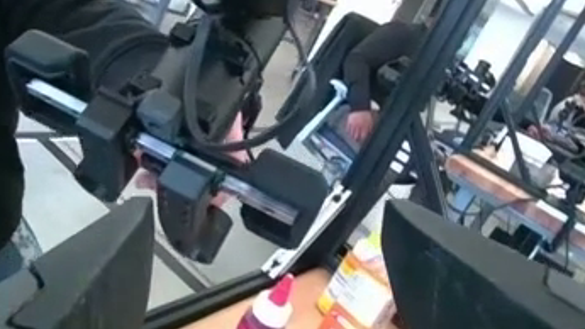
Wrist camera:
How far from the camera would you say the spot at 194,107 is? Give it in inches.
About 10.4 inches from the camera.
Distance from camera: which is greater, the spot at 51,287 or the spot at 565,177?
The spot at 565,177, it's more distant.
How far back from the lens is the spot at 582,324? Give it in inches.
That's 2.6 inches.
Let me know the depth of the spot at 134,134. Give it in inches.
About 10.4 inches from the camera.
